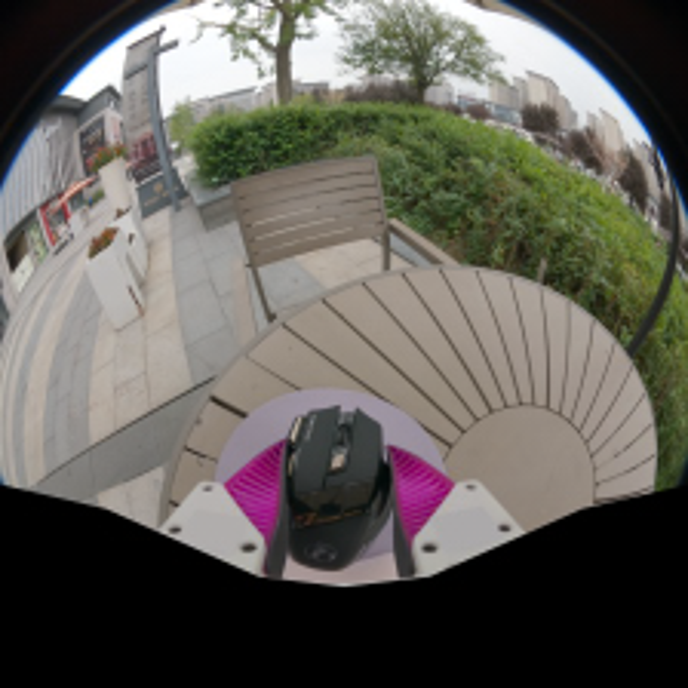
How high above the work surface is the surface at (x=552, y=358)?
~0.000m
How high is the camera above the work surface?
~0.273m
